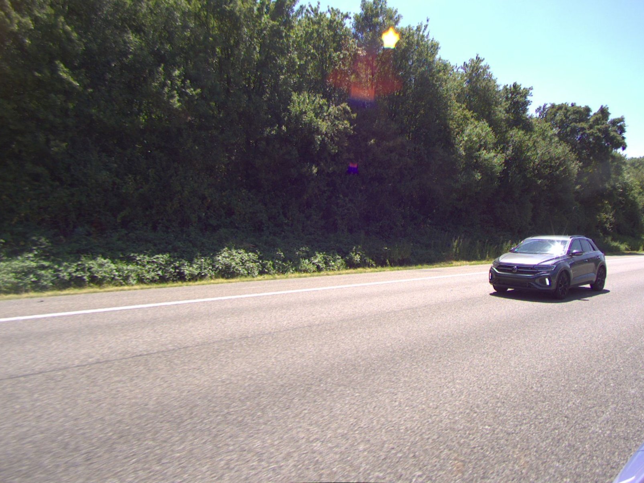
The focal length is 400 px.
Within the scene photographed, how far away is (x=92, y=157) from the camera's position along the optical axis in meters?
15.0

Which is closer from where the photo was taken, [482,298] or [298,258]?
[482,298]

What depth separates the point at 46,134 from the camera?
1457cm

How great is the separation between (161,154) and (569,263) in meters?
15.2

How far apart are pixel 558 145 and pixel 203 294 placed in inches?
1478

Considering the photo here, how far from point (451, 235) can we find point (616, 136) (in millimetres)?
29048

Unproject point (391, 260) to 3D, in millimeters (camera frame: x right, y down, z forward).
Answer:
(3651, 951, 20784)

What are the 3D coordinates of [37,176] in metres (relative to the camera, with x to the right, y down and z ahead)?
(-10.09, -2.22, 14.70)

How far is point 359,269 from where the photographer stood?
16849 mm

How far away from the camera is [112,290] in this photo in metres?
11.0

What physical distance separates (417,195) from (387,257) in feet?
37.1

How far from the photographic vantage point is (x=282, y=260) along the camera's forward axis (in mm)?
17282

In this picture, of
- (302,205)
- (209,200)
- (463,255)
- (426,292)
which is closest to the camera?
(426,292)

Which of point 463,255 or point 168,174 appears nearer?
point 168,174

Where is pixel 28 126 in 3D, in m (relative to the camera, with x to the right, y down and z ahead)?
(-9.99, -3.77, 14.10)

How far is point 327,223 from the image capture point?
22564 millimetres

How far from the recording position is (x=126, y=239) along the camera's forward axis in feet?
52.3

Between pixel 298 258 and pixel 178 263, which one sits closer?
pixel 178 263

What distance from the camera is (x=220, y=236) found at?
17111mm

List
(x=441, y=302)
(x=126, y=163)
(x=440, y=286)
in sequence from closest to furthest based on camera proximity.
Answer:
1. (x=441, y=302)
2. (x=440, y=286)
3. (x=126, y=163)

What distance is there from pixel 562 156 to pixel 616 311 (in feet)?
114

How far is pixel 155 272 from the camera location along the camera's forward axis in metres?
13.6

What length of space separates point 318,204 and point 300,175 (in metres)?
1.83
